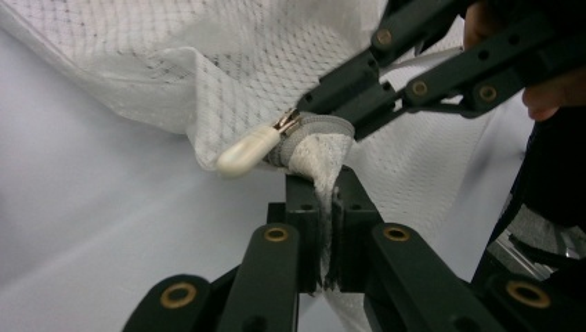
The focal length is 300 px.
**Question:** distance camera the point at 246,222
Report lengths in cm. A rough figure will do. Leave out the unit.
**Answer:** 16

**Question:** distance camera the point at 87,173
Report lengths in cm. A rough figure will do. Leave out the unit.
**Answer:** 15

**Question:** distance camera the point at 498,155
Report lengths in cm. A rough figure will do. Leave out the unit.
**Answer:** 28

**Question:** distance camera the point at 123,278
Report lengths in cm. A rough figure will do. Leave out the unit.
**Answer:** 13

